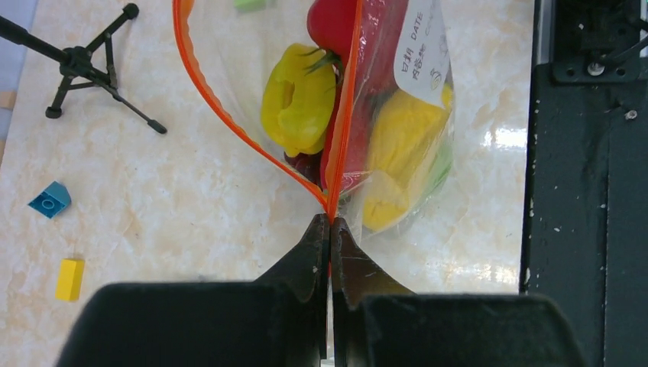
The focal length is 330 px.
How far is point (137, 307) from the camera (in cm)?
3.2
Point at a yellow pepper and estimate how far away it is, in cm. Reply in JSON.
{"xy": [298, 99], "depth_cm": 23.3}
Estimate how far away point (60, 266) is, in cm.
42.3
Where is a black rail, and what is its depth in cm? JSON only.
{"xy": [589, 154], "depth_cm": 30.6}
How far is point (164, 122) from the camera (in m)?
0.429
